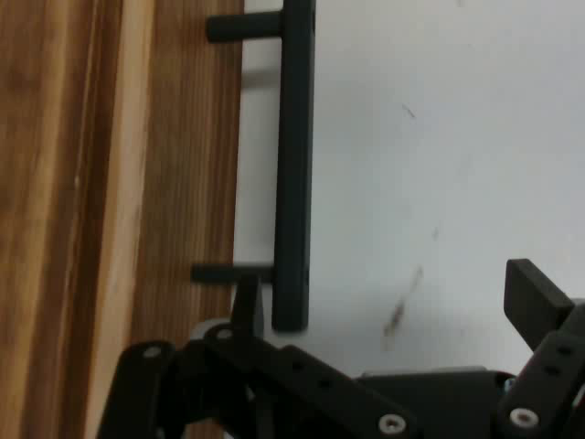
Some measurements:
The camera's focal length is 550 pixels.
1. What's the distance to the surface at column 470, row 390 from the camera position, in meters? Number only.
0.110
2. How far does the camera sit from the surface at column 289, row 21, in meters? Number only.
0.265
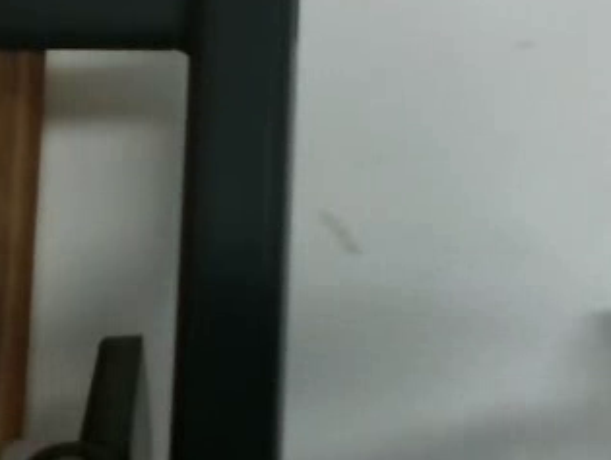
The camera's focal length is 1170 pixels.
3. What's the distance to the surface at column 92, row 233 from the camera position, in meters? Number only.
0.223
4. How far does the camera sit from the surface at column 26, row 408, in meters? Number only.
0.221
